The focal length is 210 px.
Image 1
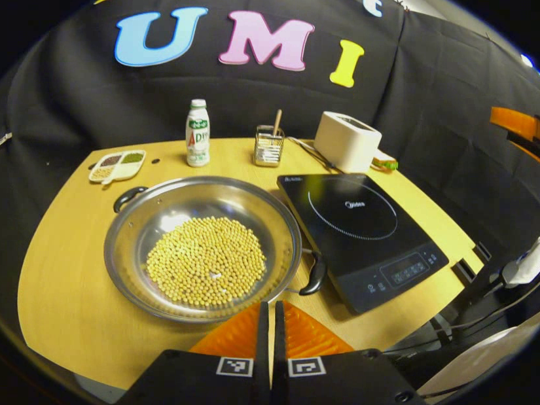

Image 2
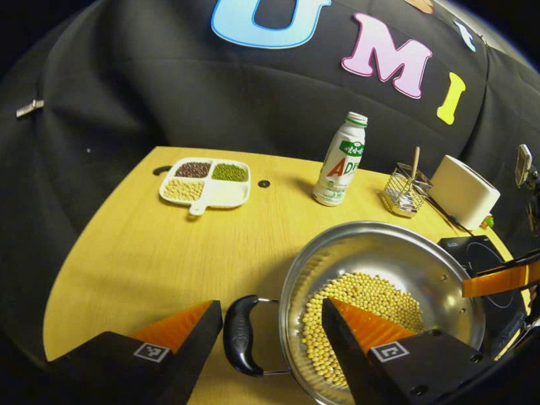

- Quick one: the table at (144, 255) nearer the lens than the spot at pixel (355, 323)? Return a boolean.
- false
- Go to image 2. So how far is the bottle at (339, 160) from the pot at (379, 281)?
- 237 millimeters
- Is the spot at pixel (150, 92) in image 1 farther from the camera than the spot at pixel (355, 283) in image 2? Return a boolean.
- true
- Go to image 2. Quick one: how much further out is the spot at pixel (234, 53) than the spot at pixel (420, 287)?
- 188 millimeters
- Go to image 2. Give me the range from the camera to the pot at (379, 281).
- 255 millimeters
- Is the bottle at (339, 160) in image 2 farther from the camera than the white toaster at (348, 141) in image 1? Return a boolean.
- false
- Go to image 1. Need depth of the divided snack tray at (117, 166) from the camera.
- 473 millimeters
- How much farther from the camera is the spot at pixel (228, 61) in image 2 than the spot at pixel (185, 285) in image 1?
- 183 millimeters
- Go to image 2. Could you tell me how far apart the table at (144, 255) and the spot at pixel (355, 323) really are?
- 252 millimeters
